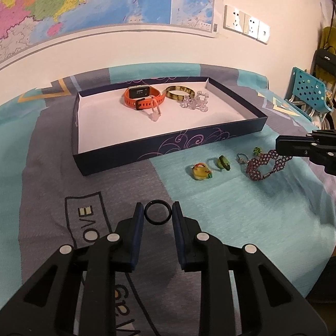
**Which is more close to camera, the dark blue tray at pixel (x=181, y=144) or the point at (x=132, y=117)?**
the dark blue tray at pixel (x=181, y=144)

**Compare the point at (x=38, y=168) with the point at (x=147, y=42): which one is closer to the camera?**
the point at (x=38, y=168)

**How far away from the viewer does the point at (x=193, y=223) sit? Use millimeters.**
~94 mm

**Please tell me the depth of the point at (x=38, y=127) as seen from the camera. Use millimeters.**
~205 mm

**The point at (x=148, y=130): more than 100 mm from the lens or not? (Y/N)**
Y

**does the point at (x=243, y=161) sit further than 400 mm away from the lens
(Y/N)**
N

